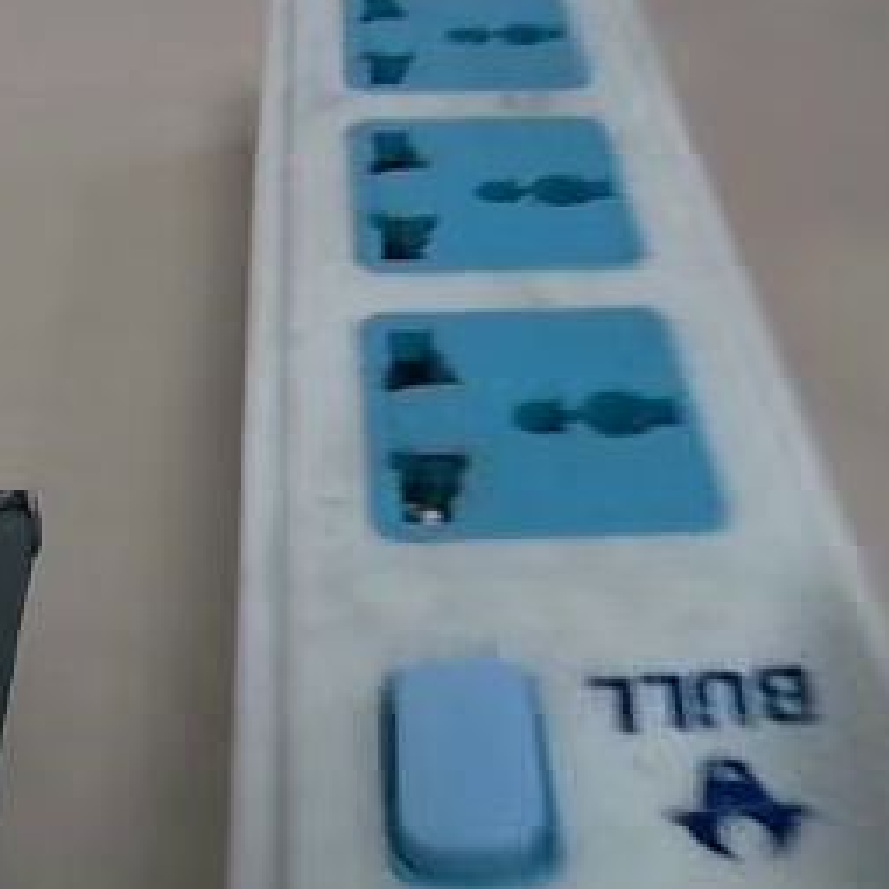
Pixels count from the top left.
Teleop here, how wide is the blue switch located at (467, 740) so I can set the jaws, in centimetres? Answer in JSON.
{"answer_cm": 1.2}

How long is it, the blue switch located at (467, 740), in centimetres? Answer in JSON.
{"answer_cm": 1.8}

